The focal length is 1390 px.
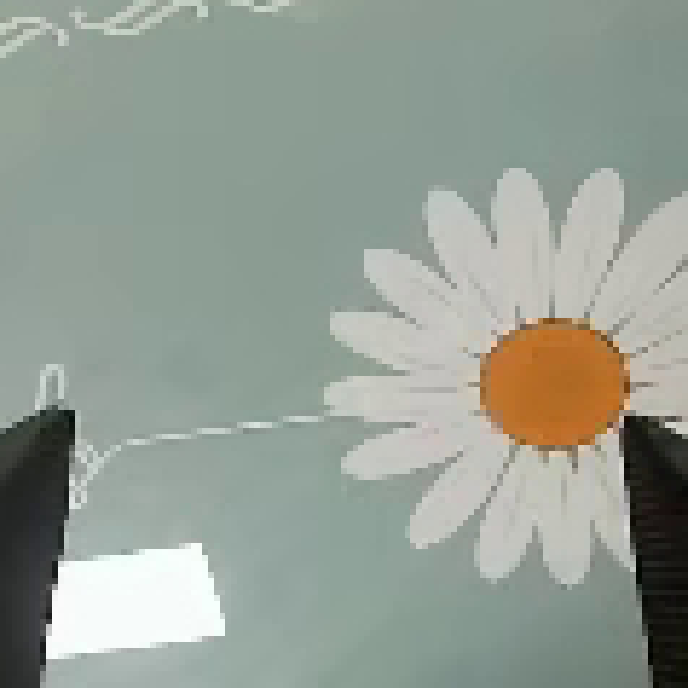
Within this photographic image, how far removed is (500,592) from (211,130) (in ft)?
0.495

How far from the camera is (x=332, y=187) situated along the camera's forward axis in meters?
0.343

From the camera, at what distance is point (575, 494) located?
373 millimetres

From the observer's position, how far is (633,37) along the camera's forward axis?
32.1 centimetres

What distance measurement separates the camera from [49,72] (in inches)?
13.27

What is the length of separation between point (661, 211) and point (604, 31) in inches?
1.86

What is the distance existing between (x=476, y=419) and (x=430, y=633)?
0.069m

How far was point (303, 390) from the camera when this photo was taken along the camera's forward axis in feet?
1.206

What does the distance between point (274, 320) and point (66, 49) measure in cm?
8.6

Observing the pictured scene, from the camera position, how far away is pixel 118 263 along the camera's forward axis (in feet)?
1.171

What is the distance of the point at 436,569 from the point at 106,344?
109mm

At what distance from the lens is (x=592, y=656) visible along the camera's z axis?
0.394 m

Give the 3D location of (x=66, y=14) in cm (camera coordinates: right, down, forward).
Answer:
(-6.7, -7.9, 33.1)

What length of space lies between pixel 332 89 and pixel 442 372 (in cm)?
8.0

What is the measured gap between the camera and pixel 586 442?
36.7cm

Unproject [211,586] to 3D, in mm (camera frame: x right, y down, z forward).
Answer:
(-37, 68, 396)

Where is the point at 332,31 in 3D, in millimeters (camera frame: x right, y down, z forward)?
(-3, -74, 327)

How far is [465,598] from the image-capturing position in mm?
390
